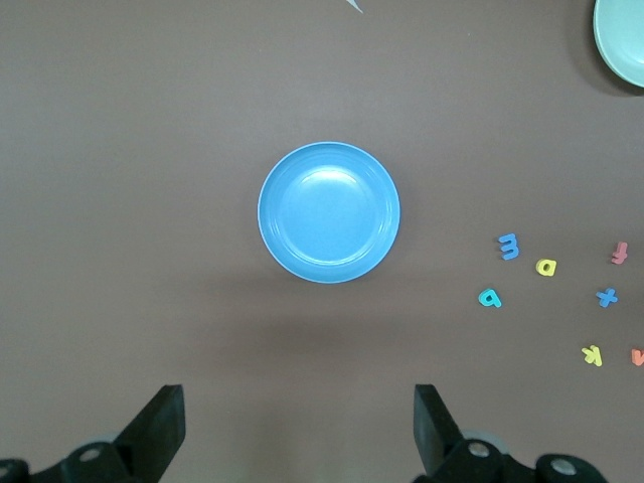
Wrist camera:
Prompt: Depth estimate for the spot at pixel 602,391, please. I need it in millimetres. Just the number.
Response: 615

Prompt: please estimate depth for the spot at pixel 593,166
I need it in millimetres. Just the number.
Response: 560

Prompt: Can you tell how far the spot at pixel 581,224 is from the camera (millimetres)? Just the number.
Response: 573

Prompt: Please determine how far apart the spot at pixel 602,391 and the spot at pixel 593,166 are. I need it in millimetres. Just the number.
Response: 356

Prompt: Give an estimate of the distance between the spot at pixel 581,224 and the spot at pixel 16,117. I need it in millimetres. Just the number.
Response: 827

